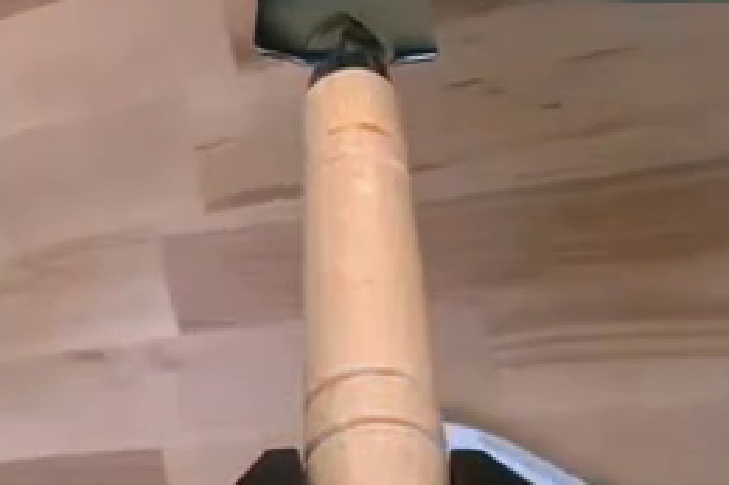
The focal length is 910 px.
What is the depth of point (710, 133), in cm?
27.7
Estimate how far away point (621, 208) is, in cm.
29.1
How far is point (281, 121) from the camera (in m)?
0.325
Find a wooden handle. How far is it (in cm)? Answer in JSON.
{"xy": [374, 444], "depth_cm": 9.8}
